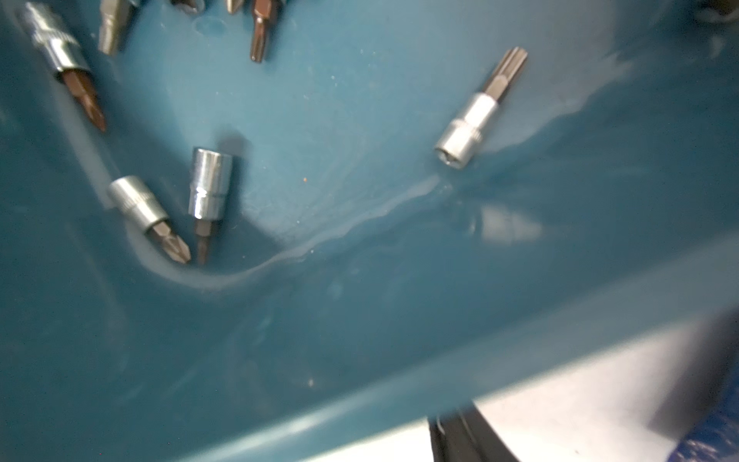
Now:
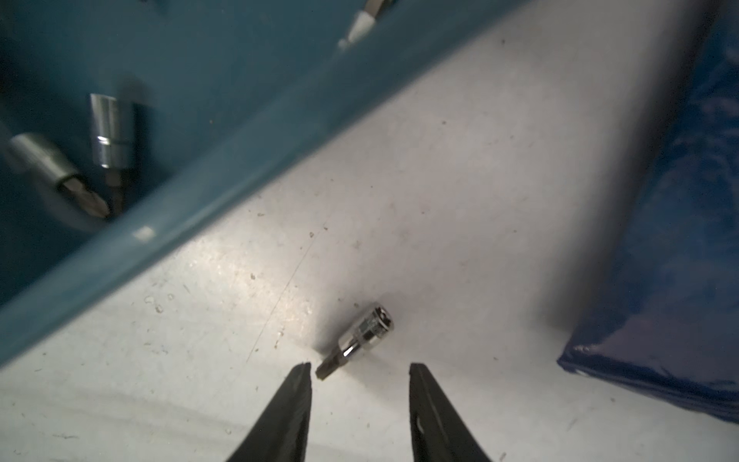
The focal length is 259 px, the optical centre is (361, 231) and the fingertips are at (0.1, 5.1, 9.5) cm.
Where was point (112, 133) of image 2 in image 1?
[210, 186]
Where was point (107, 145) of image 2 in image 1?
[204, 198]
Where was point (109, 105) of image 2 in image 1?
[213, 160]
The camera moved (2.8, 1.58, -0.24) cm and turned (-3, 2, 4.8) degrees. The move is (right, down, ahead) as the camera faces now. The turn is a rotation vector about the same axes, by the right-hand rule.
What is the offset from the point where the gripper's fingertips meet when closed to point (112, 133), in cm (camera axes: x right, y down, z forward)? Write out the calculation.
Match in image 1: (210, 186)
Lens distortion: small
With the camera's turn undone = (210, 186) rotated by (3, -2, -4.8) degrees = (192, 184)
Disparity in x = 192 - 112 = 80 px
Pixels from centre = 192 - 361 = -169 px
Depth = (focal length * move right - pixels from centre * move ahead) / disparity = (259 * 2.8 - (-169) * (-0.24)) / 80 = (725.2 - 40.56) / 80 = 684.64 / 80 = 8.6 cm
Right of the camera: about -8.3 cm
Down from the camera: about -3.0 cm
Offset = (right, down, depth) - fingertips = (-8.3, -3.0, 8.6) - (0.1, 5.1, 9.5) = (-8.4, -8.1, -0.9) cm
Is that point where the fingertips would close? no
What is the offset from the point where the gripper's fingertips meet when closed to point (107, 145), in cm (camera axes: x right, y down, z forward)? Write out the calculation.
Match in image 1: (204, 198)
Lens distortion: small
With the camera's turn undone = (204, 198) rotated by (3, -2, -4.8) degrees = (187, 197)
Disparity in x = 187 - 107 = 80 px
Pixels from centre = 187 - 361 = -174 px
Depth = (focal length * move right - pixels from centre * move ahead) / disparity = (259 * 2.8 - (-174) * (-0.24)) / 80 = (725.2 - 41.76) / 80 = 683.44 / 80 = 8.5 cm
Right of the camera: about -8.4 cm
Down from the camera: about -2.6 cm
Offset = (right, down, depth) - fingertips = (-8.4, -2.6, 8.5) - (0.1, 5.1, 9.5) = (-8.5, -7.7, -1.0) cm
Is that point where the fingertips would close? no
